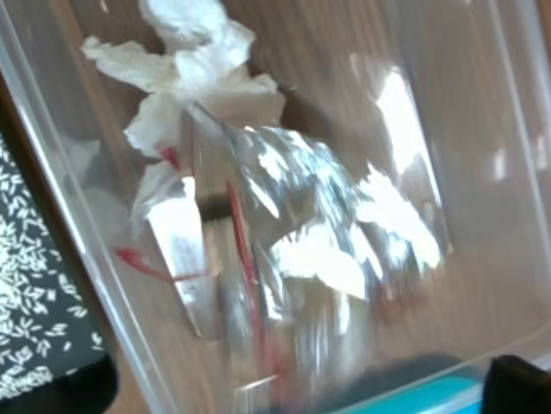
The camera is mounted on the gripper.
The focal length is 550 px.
farther from camera (the spot at x=378, y=228 vs the spot at x=523, y=406)	the spot at x=378, y=228
point-to-point distance the spot at x=523, y=406–the spot at x=378, y=228	22.7cm
estimated depth of the spot at x=405, y=266	32.7cm
camera range to the spot at x=338, y=113	30.0cm
distance between the spot at x=219, y=199 and the spot at x=405, y=266	12.9cm
the spot at x=219, y=199 observed depth	25.7cm
farther item, the spot at x=225, y=63 vs the spot at x=288, y=10	the spot at x=288, y=10
